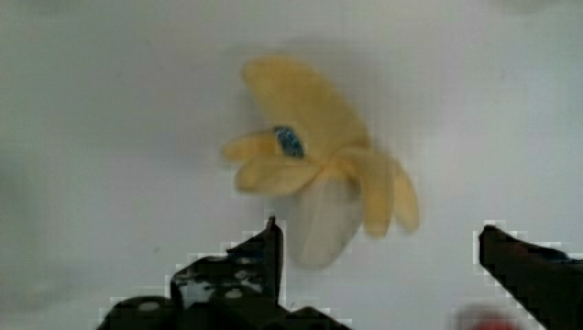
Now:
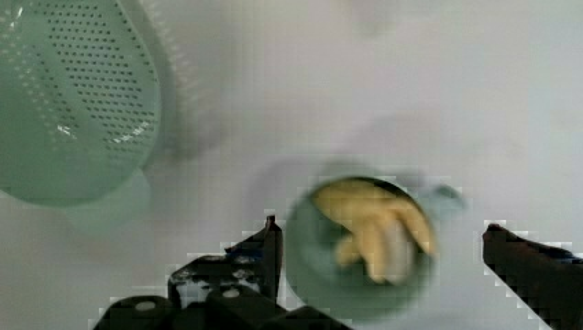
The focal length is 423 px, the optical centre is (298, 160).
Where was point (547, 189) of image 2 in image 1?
out of view
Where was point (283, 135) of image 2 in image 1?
out of view
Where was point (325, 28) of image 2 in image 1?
out of view
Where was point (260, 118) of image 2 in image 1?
out of view
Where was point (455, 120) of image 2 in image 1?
out of view
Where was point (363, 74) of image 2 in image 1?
out of view
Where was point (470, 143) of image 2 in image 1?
out of view
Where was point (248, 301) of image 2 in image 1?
on the gripper
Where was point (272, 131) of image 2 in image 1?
out of view
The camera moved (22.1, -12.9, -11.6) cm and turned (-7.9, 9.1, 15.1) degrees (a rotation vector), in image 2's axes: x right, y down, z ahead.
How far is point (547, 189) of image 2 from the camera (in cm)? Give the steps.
Same point in image 1: out of view, so can't triangulate
Depth: about 37.1 cm
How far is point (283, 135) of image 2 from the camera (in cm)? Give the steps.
Same point in image 1: out of view, so can't triangulate
Depth: about 38.6 cm
